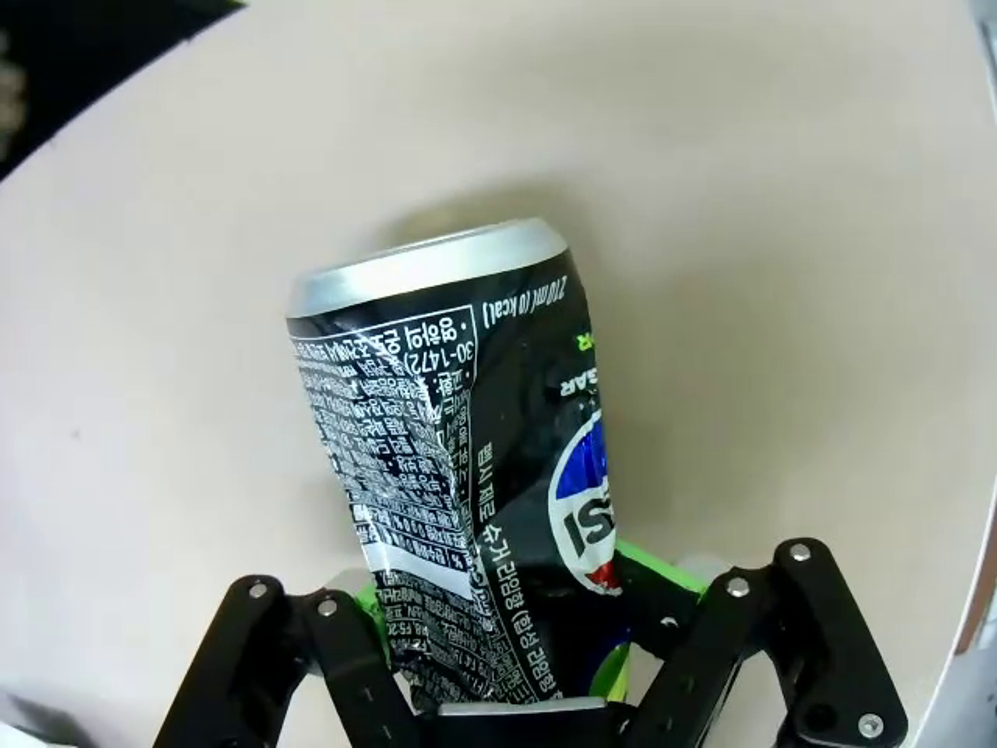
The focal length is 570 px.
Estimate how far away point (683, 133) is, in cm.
11.3
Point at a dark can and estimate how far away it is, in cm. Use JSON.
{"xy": [444, 349], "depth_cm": 9.1}
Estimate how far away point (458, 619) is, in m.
0.105
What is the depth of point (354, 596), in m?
0.121
